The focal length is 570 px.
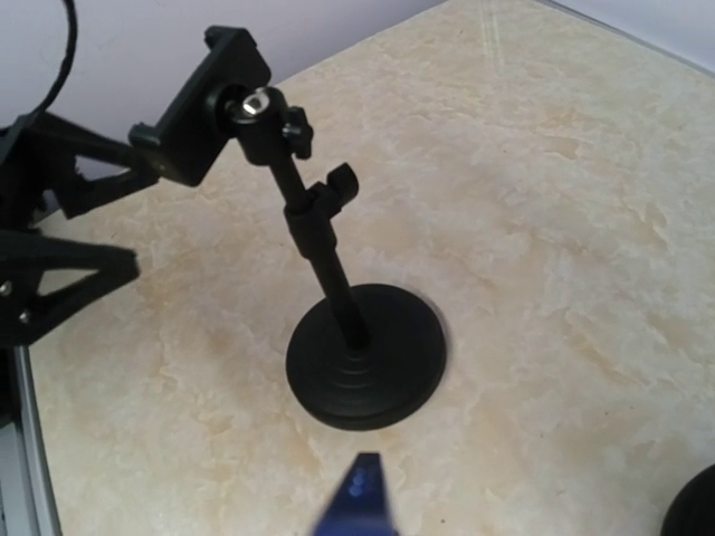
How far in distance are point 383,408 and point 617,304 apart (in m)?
0.177

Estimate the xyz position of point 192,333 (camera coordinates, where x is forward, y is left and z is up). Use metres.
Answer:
(0.453, 0.130, -0.053)

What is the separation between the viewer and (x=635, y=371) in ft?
1.115

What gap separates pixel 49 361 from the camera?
0.475m

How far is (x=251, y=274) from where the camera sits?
48.0 cm

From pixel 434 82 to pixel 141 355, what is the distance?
0.410 meters

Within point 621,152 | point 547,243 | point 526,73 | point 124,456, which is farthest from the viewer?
point 526,73

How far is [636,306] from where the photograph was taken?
36.9 centimetres

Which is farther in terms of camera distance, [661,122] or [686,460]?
[661,122]

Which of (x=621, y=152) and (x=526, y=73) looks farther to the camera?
(x=526, y=73)

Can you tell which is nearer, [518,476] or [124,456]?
[518,476]

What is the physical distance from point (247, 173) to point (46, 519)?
0.369 m

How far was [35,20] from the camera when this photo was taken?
0.541 meters

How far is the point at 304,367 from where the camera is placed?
0.389 meters

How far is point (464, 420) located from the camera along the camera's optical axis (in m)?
0.350

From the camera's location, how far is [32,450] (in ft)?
1.352

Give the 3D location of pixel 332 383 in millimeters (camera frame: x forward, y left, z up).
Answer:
(373, 13, -76)

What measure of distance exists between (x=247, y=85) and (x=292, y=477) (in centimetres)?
24.0

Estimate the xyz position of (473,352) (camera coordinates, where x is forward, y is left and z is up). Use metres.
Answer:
(0.380, -0.082, -0.057)

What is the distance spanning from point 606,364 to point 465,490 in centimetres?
12.3

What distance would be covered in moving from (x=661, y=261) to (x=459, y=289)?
0.497ft

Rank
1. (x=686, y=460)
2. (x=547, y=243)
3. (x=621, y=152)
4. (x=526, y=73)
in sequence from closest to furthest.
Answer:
(x=686, y=460)
(x=547, y=243)
(x=621, y=152)
(x=526, y=73)

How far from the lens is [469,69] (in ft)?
1.975
